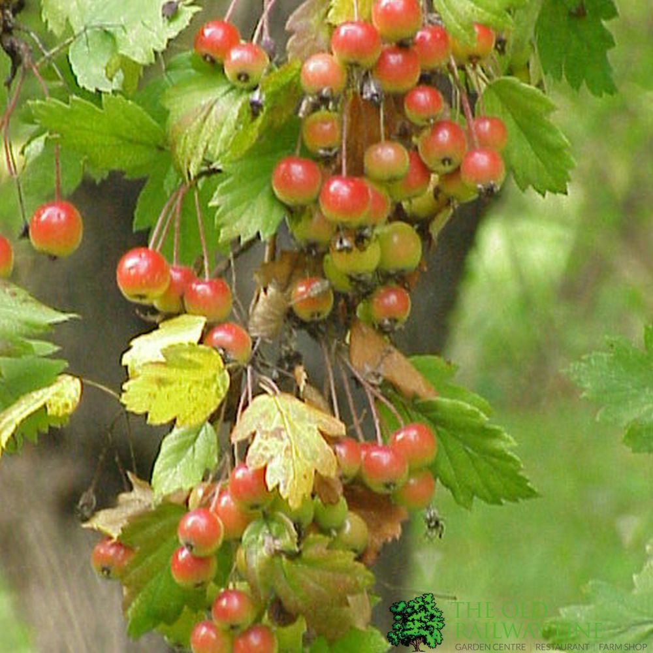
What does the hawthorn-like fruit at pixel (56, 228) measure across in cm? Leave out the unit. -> 1.5
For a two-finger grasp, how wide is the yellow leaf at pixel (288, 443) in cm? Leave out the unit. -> 2.8
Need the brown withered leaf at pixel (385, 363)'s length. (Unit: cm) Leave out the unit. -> 2.9
